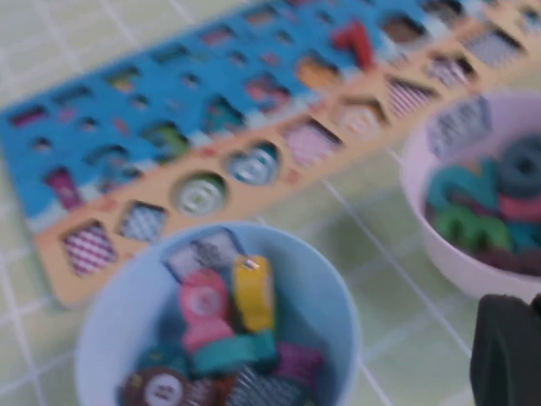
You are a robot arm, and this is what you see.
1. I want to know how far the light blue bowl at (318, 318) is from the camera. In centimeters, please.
28.2 centimeters
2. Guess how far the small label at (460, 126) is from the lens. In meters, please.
0.333 meters
